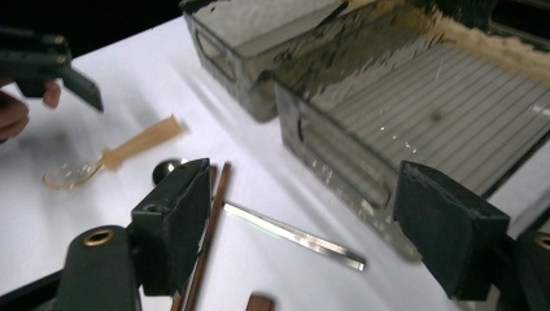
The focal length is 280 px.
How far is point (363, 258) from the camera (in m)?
0.190
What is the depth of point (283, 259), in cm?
20.0
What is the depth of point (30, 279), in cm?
21.5
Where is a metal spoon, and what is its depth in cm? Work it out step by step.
Location: (65, 178)
Endpoints: (46, 186), (179, 126)
Span in pixels = √((179 − 46)² + (186 − 126)²) = 146 px
True span ≈ 14.0 cm
Distance from the camera = focal length × true span ÷ span in pixels = 280 × 14.0 ÷ 146 = 26.8 cm
